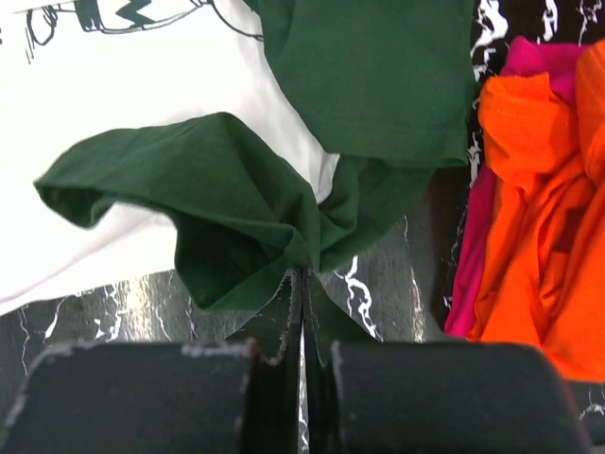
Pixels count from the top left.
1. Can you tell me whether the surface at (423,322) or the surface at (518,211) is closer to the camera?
The surface at (518,211)
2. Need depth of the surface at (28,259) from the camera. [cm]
Approx. 25.8 cm
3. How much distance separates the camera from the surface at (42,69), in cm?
Approx. 25.7 cm
